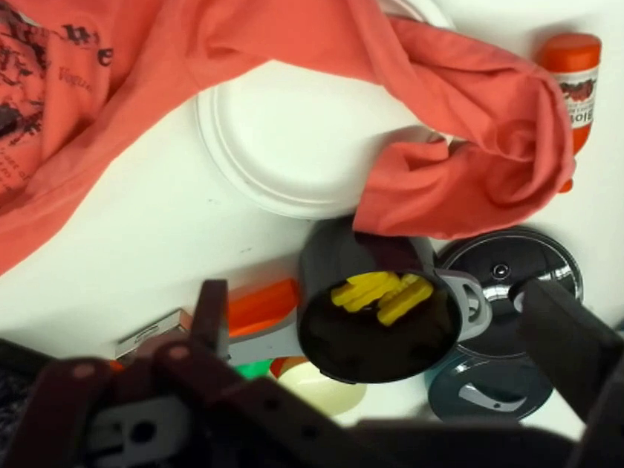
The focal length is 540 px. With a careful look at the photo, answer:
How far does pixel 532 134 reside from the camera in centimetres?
34.6

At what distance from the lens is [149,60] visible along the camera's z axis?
1.063 feet

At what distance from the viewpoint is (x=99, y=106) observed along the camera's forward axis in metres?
0.348

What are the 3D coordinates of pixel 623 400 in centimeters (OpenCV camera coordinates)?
(5.3, 2.8, 9.8)

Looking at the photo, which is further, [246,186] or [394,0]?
[246,186]

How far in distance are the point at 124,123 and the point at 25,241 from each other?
0.469 ft

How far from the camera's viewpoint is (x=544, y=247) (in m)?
0.447

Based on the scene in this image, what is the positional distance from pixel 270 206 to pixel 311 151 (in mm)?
50

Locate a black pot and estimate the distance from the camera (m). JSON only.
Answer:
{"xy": [375, 346], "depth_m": 0.420}

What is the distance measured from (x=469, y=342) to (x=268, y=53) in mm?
297

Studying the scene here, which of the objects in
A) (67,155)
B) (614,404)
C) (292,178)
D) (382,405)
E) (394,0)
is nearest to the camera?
(614,404)

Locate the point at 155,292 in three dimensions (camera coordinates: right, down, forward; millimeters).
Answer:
(-135, 50, 461)

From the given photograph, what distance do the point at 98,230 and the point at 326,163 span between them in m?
0.187

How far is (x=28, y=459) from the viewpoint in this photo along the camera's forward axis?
83mm

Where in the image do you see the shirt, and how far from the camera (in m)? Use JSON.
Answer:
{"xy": [130, 50], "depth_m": 0.327}

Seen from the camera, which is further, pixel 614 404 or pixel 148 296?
pixel 148 296

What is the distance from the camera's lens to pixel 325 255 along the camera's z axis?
399 mm

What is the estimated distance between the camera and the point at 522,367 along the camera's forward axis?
50.9 centimetres

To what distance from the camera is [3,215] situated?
385 mm
